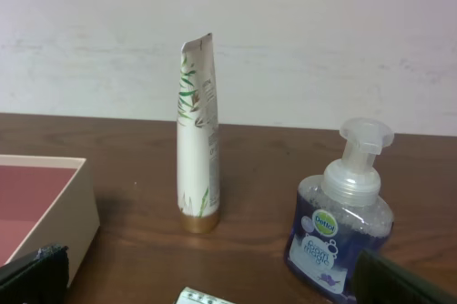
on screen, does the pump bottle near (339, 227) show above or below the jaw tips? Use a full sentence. In the picture, the pump bottle near (339, 227) is above the jaw tips.
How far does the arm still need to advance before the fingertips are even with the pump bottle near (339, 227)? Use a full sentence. Moving straight along its axis, the tool tip reaches the level of the pump bottle near (339, 227) after 11.6 cm.
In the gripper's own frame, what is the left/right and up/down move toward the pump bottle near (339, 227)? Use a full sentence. To line the gripper up with the pump bottle near (339, 227) in its own frame, it should move 10.2 cm to the right and 7.0 cm down.
